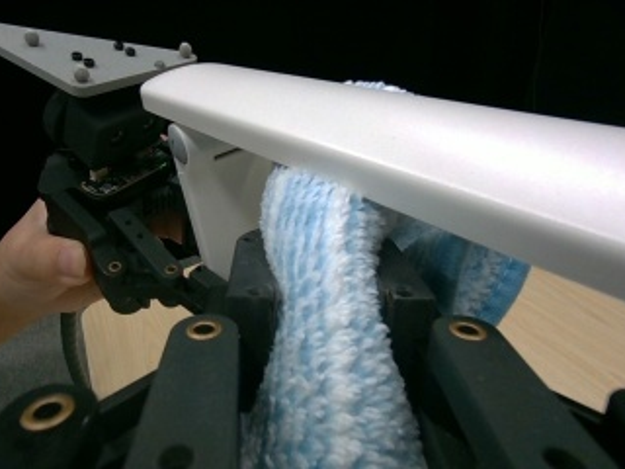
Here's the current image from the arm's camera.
Please report how much more distance separates the camera from point x=411, y=81 than from the fluffy blue cloth at x=331, y=323. Answer: Approximately 151.0 cm.
how much further back is point x=301, y=28 compared to point x=543, y=208 Answer: Approximately 118.5 cm.
how much behind point x=32, y=63 is point x=135, y=170 Answer: Approximately 4.8 cm.
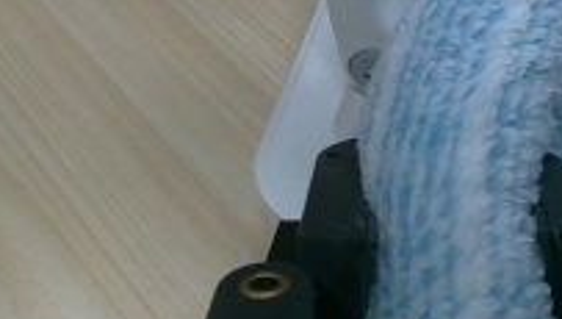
how much further back is point x=112, y=34 compared to point x=424, y=34 Answer: Approximately 10.0 cm.
